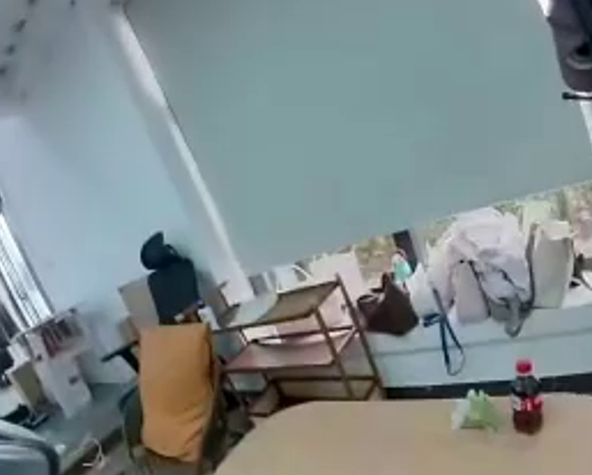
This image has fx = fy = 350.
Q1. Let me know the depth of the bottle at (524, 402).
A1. It's about 1.9ft away.

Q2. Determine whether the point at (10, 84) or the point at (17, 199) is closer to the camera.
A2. The point at (10, 84).

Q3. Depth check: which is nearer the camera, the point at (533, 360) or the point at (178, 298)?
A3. The point at (533, 360) is the nearer one.

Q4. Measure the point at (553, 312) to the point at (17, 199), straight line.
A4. approx 12.8ft

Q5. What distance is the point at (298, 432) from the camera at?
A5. Looks like 2.9ft.

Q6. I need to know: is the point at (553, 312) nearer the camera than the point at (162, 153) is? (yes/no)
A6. yes

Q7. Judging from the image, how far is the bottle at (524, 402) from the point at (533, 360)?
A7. approx 2.5ft

